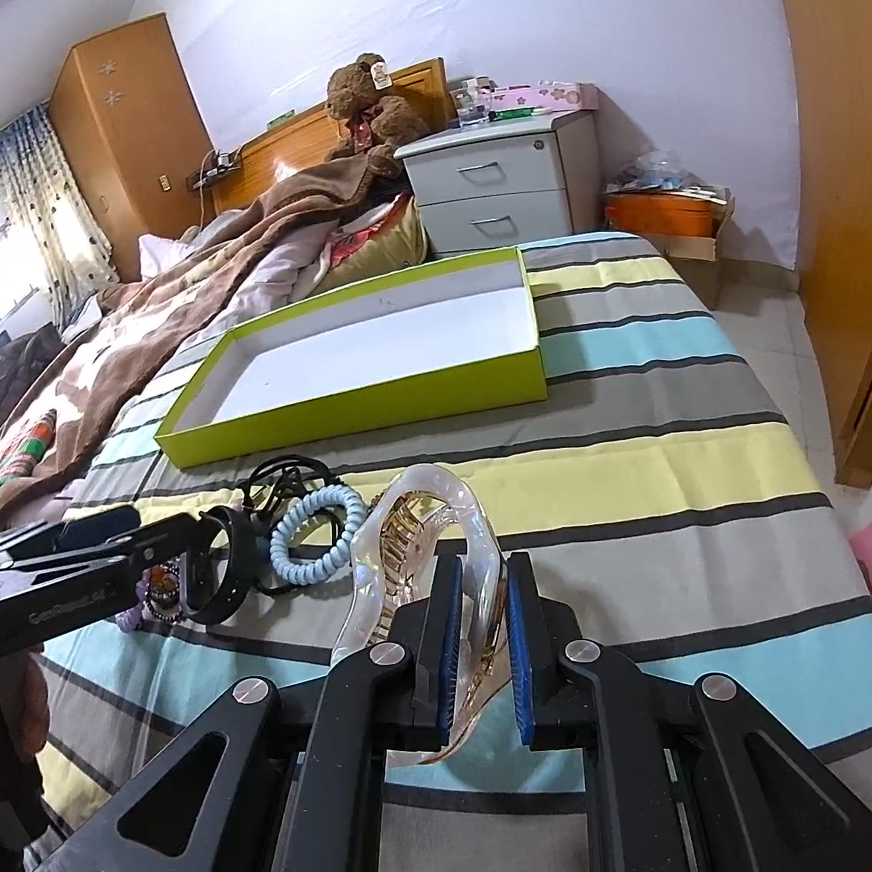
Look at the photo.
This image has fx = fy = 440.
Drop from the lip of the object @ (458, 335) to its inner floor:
1 inch
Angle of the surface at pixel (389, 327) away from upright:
88 degrees
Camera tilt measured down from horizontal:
41 degrees
